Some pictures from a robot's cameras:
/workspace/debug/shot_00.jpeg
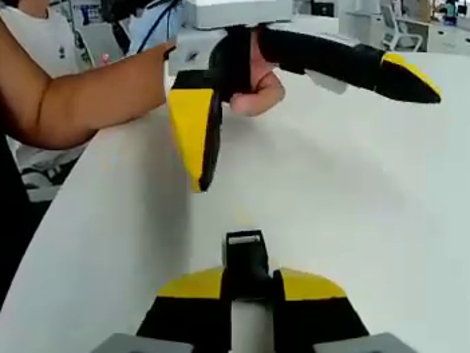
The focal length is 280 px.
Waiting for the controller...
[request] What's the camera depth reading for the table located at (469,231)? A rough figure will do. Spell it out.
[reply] Thirteen centimetres.
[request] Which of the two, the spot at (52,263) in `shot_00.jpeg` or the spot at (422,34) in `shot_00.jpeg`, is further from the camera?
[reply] The spot at (422,34) in `shot_00.jpeg`.
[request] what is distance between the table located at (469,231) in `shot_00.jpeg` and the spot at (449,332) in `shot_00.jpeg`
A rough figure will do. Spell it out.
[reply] Eight centimetres.
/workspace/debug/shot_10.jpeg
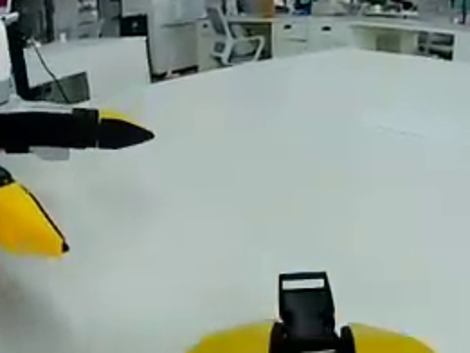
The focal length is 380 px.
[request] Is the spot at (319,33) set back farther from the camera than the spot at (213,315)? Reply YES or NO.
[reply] YES.
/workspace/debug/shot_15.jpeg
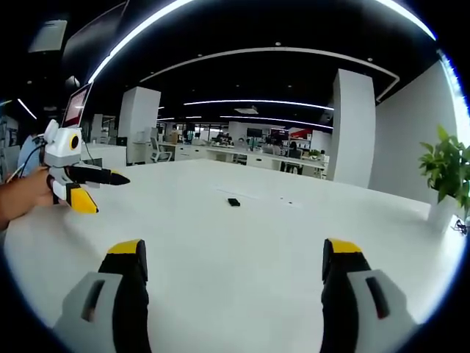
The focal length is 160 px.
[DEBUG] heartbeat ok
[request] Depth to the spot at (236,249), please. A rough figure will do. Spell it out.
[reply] Nineteen centimetres.
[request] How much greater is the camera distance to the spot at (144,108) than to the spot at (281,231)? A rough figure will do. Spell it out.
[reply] Three hundred sixty-nine centimetres.
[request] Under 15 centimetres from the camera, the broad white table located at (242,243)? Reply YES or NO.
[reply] NO.
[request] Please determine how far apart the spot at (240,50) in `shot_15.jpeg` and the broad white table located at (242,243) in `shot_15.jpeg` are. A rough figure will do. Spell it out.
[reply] Three hundred three centimetres.
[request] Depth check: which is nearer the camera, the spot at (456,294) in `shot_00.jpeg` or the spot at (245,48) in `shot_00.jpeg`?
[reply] The spot at (456,294) in `shot_00.jpeg`.
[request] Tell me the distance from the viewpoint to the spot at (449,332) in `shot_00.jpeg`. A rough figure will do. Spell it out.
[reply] Nine centimetres.
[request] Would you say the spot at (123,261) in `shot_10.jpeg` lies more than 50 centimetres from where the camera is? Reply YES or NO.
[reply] NO.
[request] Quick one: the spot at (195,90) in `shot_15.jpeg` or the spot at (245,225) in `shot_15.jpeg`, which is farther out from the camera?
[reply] The spot at (195,90) in `shot_15.jpeg`.
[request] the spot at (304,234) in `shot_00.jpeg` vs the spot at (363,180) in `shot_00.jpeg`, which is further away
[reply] The spot at (363,180) in `shot_00.jpeg`.
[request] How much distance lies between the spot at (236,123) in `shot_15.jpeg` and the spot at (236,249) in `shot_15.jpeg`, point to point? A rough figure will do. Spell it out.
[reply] Four hundred ninety-seven centimetres.
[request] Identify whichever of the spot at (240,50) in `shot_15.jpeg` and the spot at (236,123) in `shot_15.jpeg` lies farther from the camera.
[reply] The spot at (236,123) in `shot_15.jpeg`.
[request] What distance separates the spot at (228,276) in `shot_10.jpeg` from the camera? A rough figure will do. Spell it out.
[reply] Twenty centimetres.
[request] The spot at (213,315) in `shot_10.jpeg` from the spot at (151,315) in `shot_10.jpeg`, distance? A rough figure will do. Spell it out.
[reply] Three centimetres.
